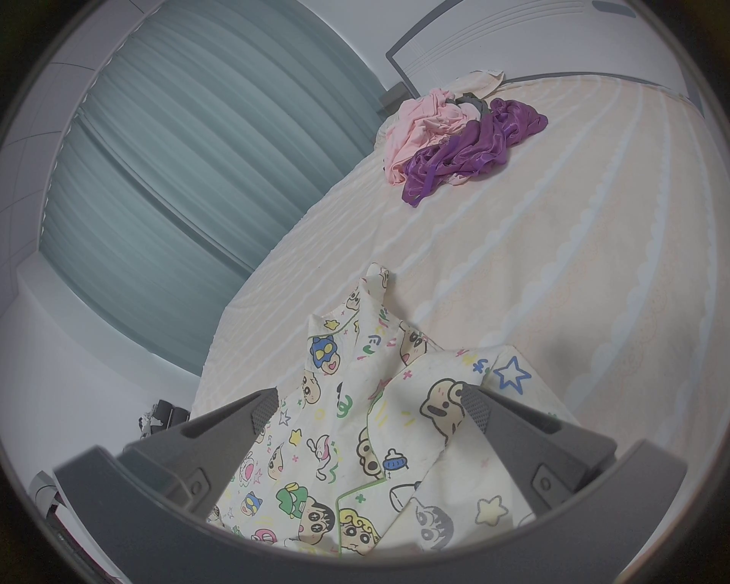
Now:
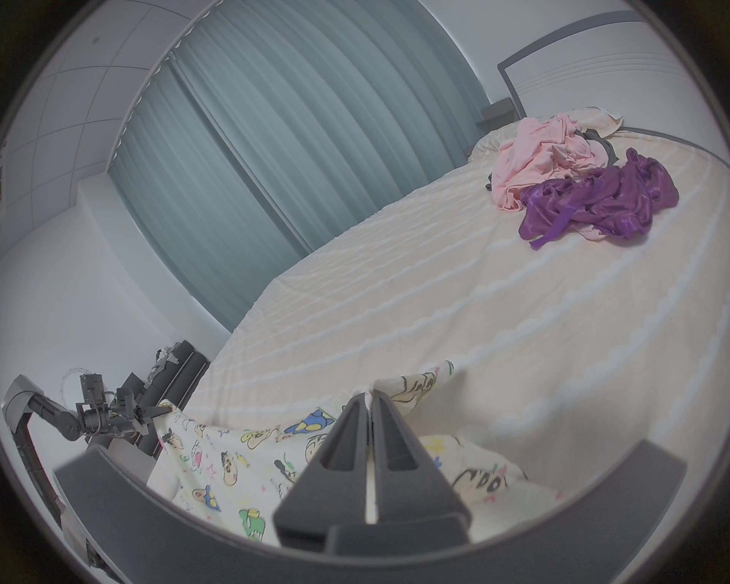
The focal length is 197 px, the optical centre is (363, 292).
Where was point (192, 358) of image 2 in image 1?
[173, 414]
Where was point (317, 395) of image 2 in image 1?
[283, 371]
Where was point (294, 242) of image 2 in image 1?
[234, 266]
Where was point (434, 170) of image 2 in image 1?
[347, 164]
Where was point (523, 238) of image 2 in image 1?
[406, 201]
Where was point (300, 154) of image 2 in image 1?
[218, 181]
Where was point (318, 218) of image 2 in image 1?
[250, 237]
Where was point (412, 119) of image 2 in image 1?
[316, 123]
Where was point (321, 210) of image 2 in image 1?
[251, 228]
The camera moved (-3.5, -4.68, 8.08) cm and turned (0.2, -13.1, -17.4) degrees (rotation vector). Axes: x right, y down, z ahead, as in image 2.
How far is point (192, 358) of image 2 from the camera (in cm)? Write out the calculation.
Match in image 1: (173, 414)
Lens distortion: too large to triangulate
Estimated depth: about 157.9 cm
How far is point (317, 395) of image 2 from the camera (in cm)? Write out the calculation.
Match in image 1: (283, 371)
Lens distortion: too large to triangulate
Estimated depth: about 25.8 cm
